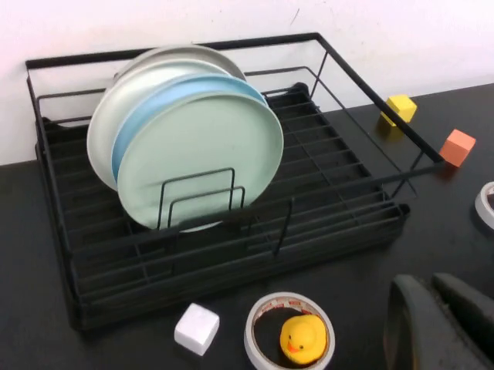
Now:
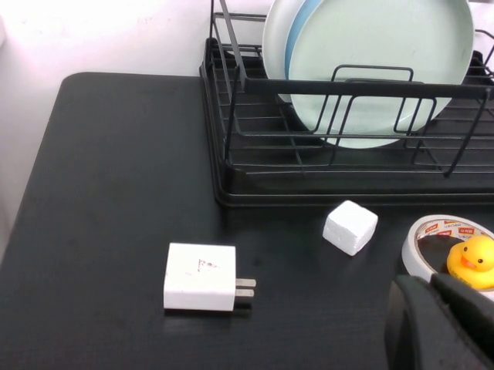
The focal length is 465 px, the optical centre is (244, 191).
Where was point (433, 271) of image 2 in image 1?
[269, 363]
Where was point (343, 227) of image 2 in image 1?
[190, 336]
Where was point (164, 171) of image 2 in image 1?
[12, 302]
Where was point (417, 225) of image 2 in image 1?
[253, 311]
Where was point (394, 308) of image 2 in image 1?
on the gripper
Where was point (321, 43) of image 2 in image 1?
[147, 156]
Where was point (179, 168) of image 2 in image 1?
[28, 293]
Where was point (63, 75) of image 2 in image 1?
out of view
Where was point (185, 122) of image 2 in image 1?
[28, 228]
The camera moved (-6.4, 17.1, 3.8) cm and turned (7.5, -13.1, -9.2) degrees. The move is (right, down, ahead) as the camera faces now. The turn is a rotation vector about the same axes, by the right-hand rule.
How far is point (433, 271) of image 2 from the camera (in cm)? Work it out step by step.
In image 1: (269, 363)
Lens distortion: small
Without the rotation = (269, 363) rotated by (-7.5, 13.1, 9.2) degrees = (347, 454)
Parallax in y = 454 - 271 = 183 px
Pixels from centre = 454 - 191 = 263 px
Depth = (focal length × move down - pixels from centre × move ahead) / parallax = (465 × 17.1 - 263 × 3.8) / 183 = (7951.5 - 999.4) / 183 = 6952.1 / 183 = 38.0 cm
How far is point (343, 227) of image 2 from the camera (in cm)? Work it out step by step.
In image 1: (190, 336)
Lens distortion: small
Without the rotation = (190, 336) rotated by (-7.5, 13.1, 9.2) degrees = (268, 402)
Parallax in y = 402 - 227 = 175 px
Pixels from centre = 402 - 191 = 211 px
Depth = (focal length × move down - pixels from centre × move ahead) / parallax = (465 × 17.1 - 211 × 3.8) / 175 = (7951.5 - 801.8) / 175 = 7149.7 / 175 = 40.9 cm
